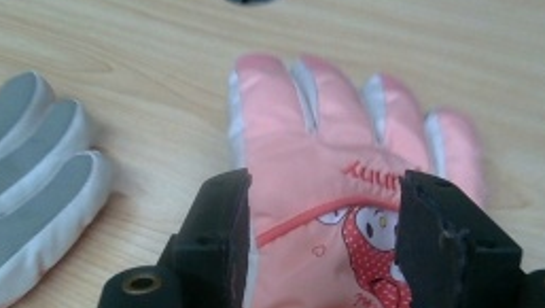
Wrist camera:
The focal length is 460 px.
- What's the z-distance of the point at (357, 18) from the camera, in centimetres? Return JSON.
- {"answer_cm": 27.5}
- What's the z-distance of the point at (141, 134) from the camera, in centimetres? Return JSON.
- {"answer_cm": 24.0}
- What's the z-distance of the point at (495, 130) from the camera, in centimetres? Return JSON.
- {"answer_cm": 21.9}
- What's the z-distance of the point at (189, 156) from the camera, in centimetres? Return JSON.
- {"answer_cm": 22.8}
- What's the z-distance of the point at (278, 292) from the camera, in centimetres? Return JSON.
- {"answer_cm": 14.1}
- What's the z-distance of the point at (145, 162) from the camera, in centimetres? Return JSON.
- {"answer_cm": 22.9}
